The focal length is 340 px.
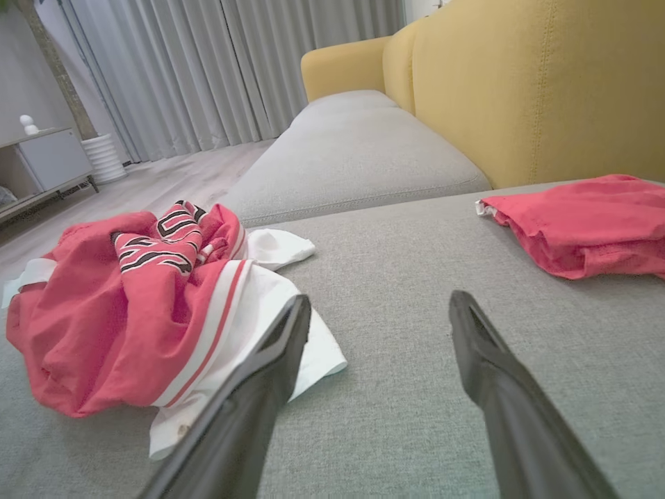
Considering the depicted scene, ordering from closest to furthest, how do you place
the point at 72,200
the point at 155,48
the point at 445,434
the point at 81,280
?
the point at 445,434 → the point at 81,280 → the point at 72,200 → the point at 155,48

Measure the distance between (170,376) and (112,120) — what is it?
429.5cm

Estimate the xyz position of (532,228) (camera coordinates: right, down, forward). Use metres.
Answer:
(0.155, -0.017, 0.251)

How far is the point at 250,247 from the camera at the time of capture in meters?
0.344

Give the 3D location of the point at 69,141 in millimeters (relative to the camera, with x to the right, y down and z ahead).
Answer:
(-1863, -763, 2682)

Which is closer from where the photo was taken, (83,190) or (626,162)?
(626,162)

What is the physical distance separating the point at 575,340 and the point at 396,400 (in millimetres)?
117

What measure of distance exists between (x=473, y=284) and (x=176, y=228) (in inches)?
9.96

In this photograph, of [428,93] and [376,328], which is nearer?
[376,328]

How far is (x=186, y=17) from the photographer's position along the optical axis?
10.863 feet

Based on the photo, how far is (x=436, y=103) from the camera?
1.085 metres

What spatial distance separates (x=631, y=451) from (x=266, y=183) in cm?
69.2

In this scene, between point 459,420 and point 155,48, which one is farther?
point 155,48

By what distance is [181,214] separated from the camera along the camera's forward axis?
328 mm

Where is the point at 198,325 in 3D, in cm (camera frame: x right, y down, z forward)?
(-7.8, 4.5, 20.9)

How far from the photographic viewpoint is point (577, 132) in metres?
0.500

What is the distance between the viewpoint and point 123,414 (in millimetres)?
221

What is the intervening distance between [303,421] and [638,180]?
36.6cm

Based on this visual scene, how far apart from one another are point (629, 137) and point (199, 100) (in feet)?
12.442

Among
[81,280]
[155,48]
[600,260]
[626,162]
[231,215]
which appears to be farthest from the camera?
[155,48]

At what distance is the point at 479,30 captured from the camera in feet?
2.202

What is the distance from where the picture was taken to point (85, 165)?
279.9cm

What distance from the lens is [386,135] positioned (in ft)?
2.984
